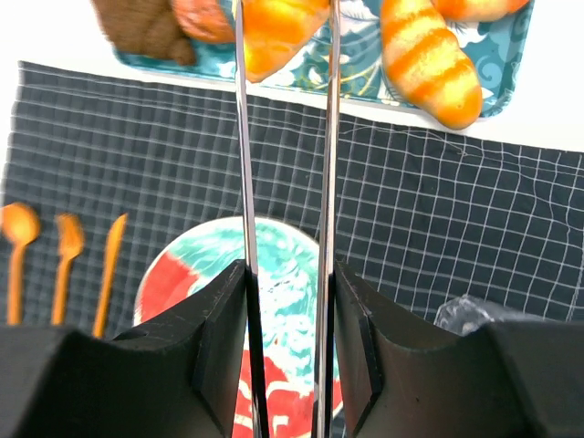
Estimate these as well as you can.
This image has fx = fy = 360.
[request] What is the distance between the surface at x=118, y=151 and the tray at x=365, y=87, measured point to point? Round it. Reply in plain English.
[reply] Approximately 25 cm.
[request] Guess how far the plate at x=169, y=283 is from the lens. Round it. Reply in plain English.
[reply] Estimated at 35 cm.
